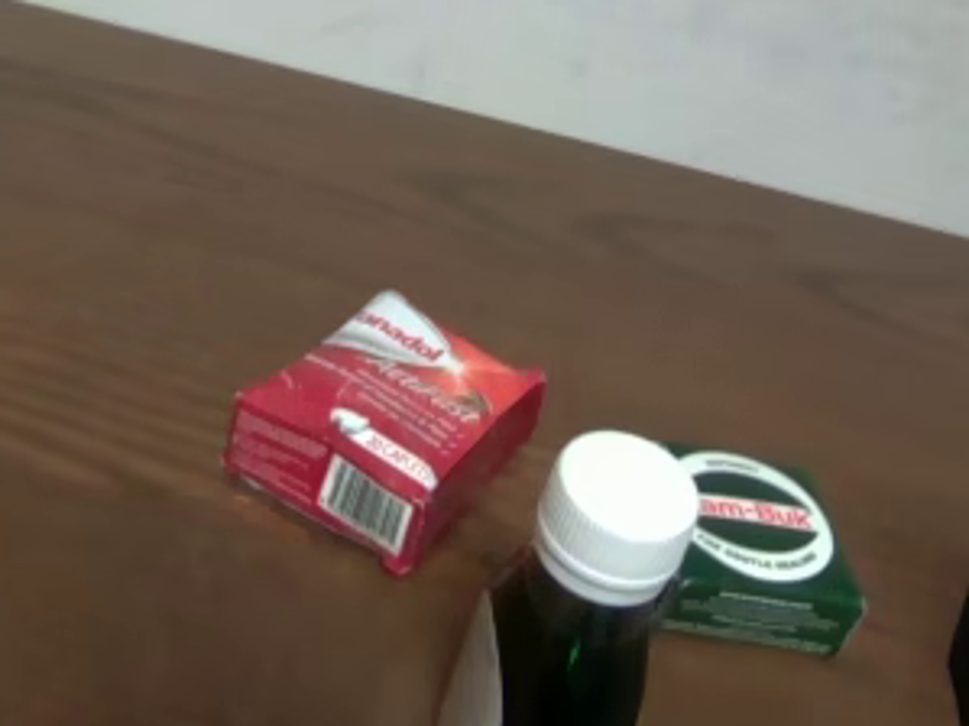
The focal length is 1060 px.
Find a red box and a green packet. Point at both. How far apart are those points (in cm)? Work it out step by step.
Red box: pixel (377, 429), depth ~ 31.8 cm
Green packet: pixel (766, 581), depth ~ 31.5 cm
Difference across the image ~ 12.5 cm
Depth difference = 31.8 - 31.5 = 0.3 cm
Straight-line distance = sqrt(difference across the image**2 + depth difference**2) = sqrt(12.5**2 + 0.3**2) = 12.5 cm
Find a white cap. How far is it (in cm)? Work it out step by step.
Location: (623, 494)
Edge pixels: (577, 594), (651, 446)
Size in pixels = sqrt((651 - 577)**2 + (594 - 446)**2) = 165 px
True size ~ 3.4 cm
Depth = focal length * true size / size in pixels = 1060 * 3.4 / 165 = 21.8 cm
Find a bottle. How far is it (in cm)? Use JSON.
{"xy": [549, 669], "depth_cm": 21.3}
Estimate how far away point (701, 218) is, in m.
0.568
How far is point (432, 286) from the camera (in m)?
0.458
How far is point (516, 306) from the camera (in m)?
0.460
